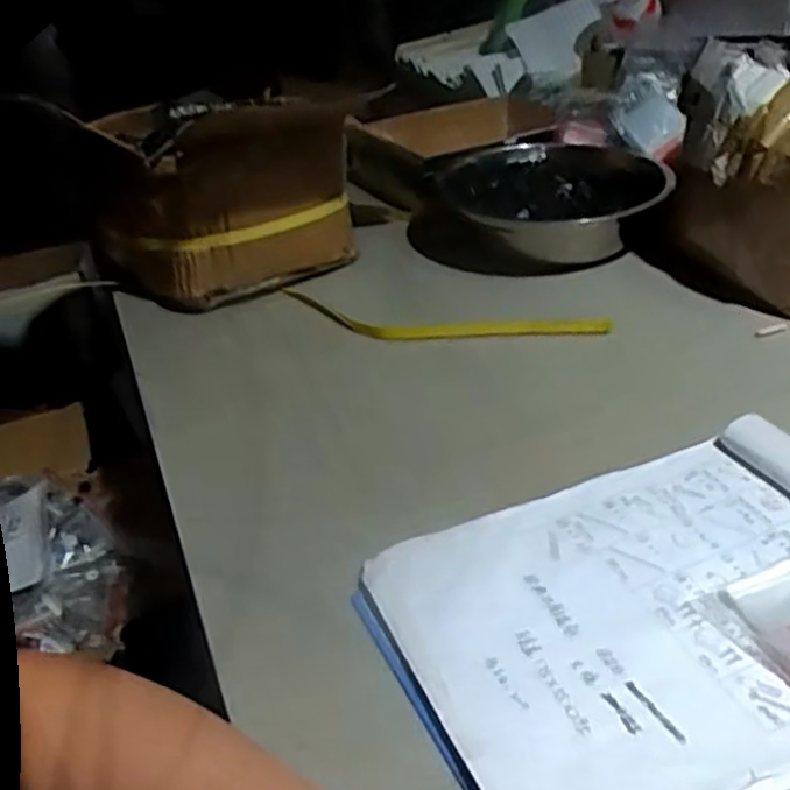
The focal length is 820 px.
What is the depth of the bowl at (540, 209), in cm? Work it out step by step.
Edge pixels: (429, 187), (675, 187)
Actual span ≈ 27.2 cm
Apparent span = 675 - 429 = 246 px
Depth = focal length * actual span / apparent span = 820 * 27.2 / 246 = 90.7 cm
